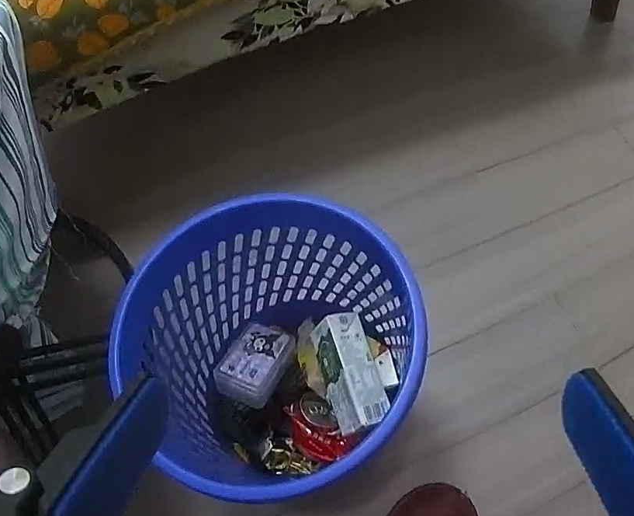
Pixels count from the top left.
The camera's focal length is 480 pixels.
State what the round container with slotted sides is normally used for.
It is normally used for holding trash or other small items.
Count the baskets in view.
One basket
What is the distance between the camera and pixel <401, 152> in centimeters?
Approx. 75.0 cm.
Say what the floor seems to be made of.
The floor seems to be made of wood or wood-look planks.
